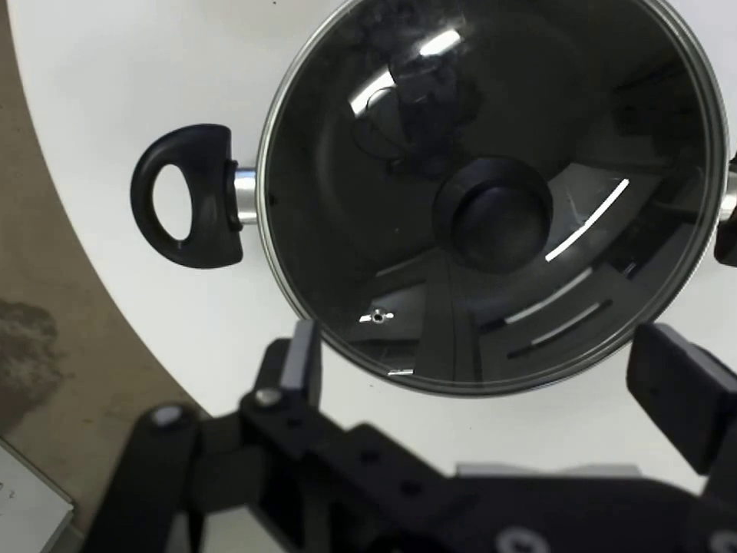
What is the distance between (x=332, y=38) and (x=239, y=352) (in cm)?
28.6

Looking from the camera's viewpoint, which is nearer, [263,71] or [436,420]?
[263,71]

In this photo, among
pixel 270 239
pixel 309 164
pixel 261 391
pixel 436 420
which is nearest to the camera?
pixel 261 391

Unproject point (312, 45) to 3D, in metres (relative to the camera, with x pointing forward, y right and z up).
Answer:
(0.292, -0.029, 0.119)

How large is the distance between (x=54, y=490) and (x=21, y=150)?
0.916m

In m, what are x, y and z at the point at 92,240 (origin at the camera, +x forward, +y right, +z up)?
(0.448, -0.219, 0.028)

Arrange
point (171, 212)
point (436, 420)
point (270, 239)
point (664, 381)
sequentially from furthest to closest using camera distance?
point (436, 420)
point (171, 212)
point (270, 239)
point (664, 381)

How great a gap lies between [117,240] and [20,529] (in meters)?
1.323

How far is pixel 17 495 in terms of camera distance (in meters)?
1.429

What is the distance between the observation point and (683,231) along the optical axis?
0.316 metres

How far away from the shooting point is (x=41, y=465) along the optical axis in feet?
4.944

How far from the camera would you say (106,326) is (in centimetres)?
134.1

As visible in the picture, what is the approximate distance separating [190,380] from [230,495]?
410mm

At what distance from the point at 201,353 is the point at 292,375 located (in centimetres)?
38.5

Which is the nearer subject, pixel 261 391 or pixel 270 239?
pixel 261 391

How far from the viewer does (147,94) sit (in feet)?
1.317

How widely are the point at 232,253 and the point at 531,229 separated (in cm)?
17.5

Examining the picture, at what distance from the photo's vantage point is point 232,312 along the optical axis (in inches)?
18.53

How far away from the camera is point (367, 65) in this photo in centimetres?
33.2

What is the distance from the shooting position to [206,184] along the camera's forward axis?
317 mm

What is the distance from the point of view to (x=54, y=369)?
4.562ft

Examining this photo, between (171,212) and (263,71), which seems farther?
(171,212)

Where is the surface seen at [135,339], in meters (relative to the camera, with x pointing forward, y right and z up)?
(1.354, -0.560, -0.151)
